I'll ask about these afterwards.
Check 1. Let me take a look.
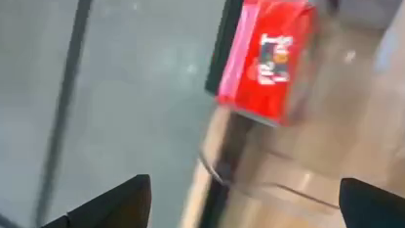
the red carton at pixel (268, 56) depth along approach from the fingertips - 7.6 centimetres
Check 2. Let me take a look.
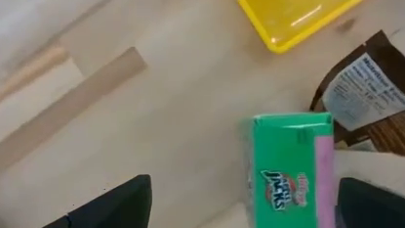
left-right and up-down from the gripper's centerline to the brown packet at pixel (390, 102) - 9.1 centimetres to the right and 1.0 centimetres up
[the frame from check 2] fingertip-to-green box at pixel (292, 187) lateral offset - 2.6 centimetres to the right
